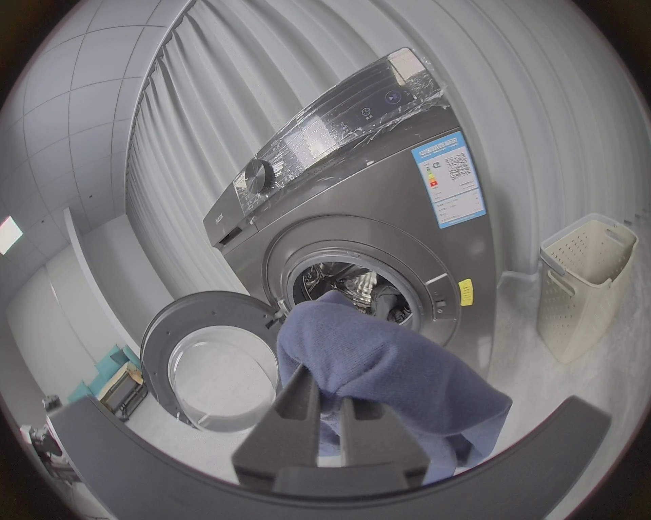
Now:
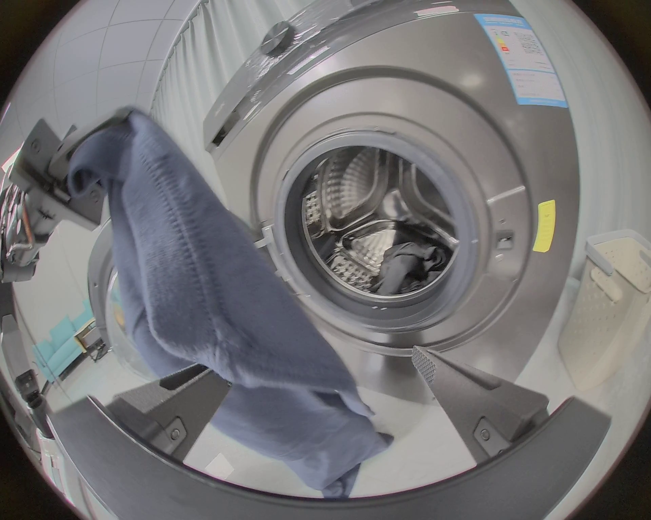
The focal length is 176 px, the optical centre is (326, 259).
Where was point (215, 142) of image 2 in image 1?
[222, 242]
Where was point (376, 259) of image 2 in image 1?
[366, 291]
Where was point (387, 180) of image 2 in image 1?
hidden
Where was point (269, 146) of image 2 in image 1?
[271, 253]
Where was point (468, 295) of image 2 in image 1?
[426, 331]
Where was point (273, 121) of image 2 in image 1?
[271, 239]
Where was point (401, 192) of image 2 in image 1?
hidden
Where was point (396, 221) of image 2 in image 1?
hidden
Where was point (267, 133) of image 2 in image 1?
[268, 246]
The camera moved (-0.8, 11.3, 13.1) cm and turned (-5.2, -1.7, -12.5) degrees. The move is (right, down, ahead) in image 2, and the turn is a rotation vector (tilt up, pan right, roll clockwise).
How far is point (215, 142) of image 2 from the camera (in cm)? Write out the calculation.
Same point in image 1: (222, 242)
Lens distortion: too large to triangulate
Depth by eye: about 29.8 cm
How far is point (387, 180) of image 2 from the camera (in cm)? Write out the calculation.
Same point in image 1: hidden, so can't triangulate
Depth by eye: about 42.9 cm
